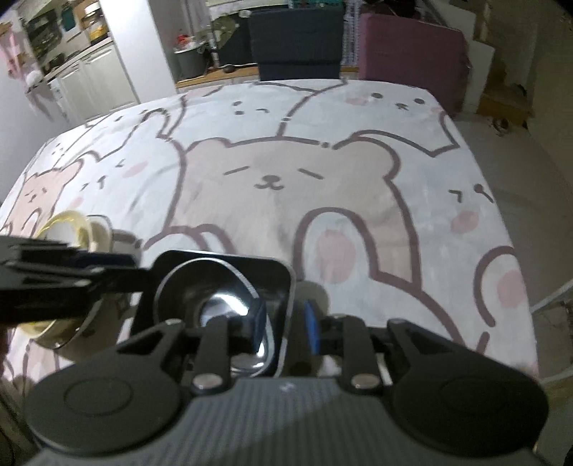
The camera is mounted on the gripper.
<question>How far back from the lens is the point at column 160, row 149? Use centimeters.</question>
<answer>Approximately 41.1cm.</answer>
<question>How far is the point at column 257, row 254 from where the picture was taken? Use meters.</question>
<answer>Roughly 0.277m from the viewpoint.</answer>
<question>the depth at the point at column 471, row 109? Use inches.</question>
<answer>It's roughly 65.9in from the lens.</answer>
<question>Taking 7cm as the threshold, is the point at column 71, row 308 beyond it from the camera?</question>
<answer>yep</answer>
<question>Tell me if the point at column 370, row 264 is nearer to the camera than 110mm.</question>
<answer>nope</answer>
